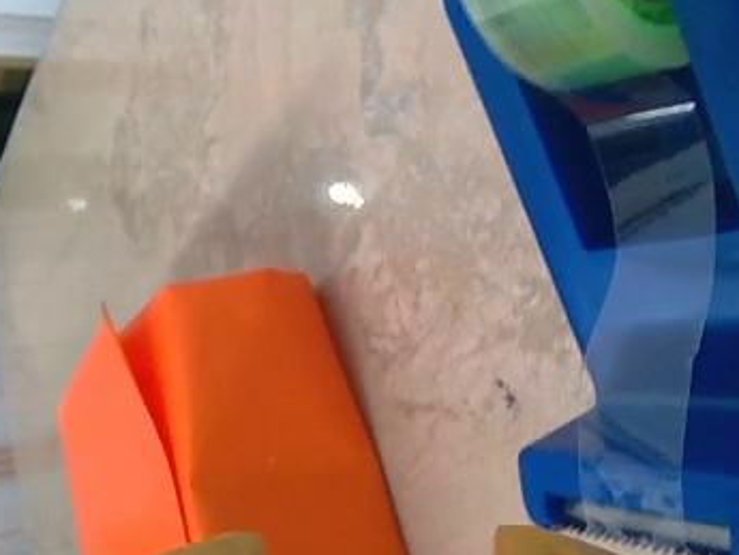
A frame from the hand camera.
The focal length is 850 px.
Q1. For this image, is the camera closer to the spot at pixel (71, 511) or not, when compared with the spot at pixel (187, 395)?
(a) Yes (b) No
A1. b

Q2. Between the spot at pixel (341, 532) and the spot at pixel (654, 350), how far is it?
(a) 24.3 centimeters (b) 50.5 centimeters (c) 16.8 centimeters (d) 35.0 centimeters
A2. c

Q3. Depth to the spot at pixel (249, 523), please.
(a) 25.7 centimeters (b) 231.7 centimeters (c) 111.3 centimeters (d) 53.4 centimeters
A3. a

